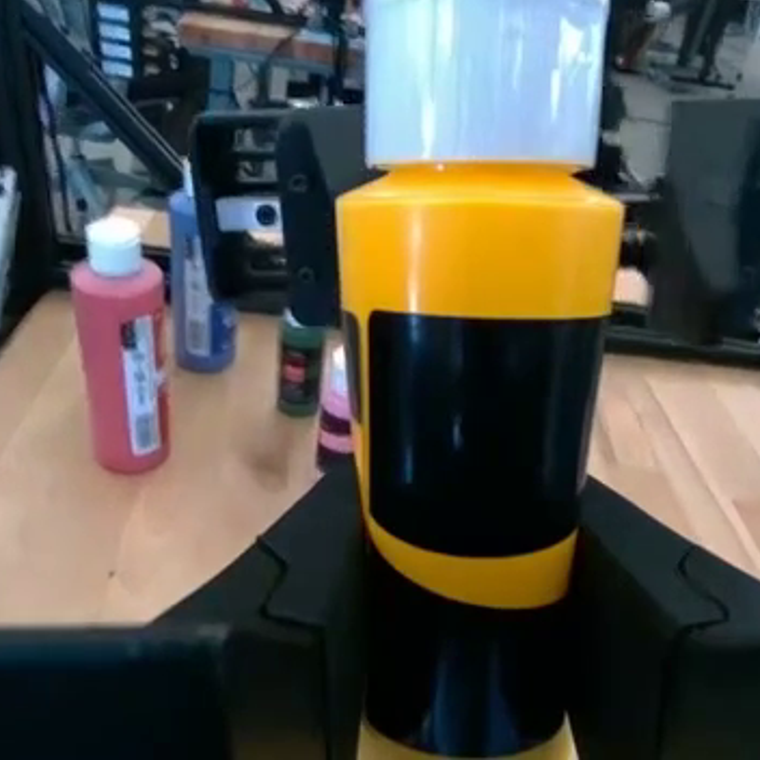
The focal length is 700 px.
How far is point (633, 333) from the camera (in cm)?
68.6
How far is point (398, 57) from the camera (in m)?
0.07
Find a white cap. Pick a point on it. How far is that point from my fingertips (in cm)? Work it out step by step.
Where the fingertips would meet: at (460, 485), depth ≈ 10.9 cm
White cap: at (484, 48), depth ≈ 6.8 cm
Ahead = object depth - fingertip depth = 6.8 - 10.9 = -4.1 cm
Right of the fingertips ≈ -0.1 cm
Down from the fingertips ≈ -5.0 cm
Straight-line distance = sqrt(ahead^2 + right^2 + down^2) = sqrt((-4.1)^2 + (-0.1)^2 + (-5.0)^2) = 6.5 cm
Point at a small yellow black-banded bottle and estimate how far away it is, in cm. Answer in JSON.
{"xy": [478, 238], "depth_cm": 6.9}
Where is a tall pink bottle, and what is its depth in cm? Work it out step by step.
Position in the image: (115, 281)
Opposite edges: (80, 345), (162, 343)
Size in the image = sqrt((162 - 80)^2 + (345 - 343)^2) = 82 px
Actual size ≈ 4.6 cm
Depth = focal length * actual size / size in the image = 700 * 4.6 / 82 = 39.3 cm
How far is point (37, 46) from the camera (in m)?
0.51
